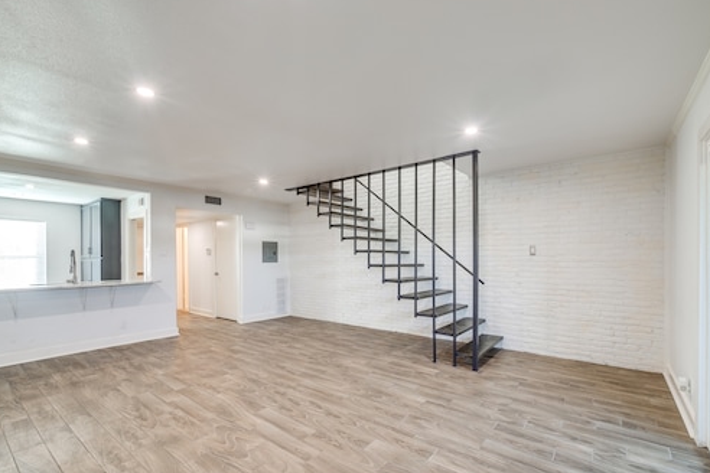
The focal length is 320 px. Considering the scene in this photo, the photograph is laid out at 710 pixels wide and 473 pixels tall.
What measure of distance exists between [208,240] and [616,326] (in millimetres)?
8023

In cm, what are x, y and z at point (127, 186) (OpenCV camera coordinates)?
(-360, -75, 551)

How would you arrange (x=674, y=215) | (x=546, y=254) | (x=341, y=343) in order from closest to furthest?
(x=674, y=215) → (x=546, y=254) → (x=341, y=343)

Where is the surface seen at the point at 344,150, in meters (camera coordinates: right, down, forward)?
(-0.11, -1.02, 4.07)

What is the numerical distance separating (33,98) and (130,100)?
2.47 ft

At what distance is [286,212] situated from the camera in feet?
25.8

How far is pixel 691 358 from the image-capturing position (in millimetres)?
2255

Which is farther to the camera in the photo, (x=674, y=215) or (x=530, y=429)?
(x=674, y=215)

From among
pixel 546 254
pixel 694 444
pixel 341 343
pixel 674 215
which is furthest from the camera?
pixel 341 343

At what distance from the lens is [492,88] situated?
2504 mm

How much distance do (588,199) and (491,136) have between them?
1716 millimetres

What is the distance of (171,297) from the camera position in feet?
19.4

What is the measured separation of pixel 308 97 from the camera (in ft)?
8.95

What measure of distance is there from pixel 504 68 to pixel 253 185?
4651 millimetres

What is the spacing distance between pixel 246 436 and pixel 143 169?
4184 mm

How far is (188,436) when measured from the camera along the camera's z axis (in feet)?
7.84

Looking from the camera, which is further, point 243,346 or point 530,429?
point 243,346

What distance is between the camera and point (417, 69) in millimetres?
2295

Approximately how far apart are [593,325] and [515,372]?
1.28 m

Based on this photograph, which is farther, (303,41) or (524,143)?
(524,143)

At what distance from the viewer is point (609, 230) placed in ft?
12.5

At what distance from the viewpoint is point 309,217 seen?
7446 mm

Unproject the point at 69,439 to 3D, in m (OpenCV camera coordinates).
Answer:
(-2.11, 1.52, 2.42)
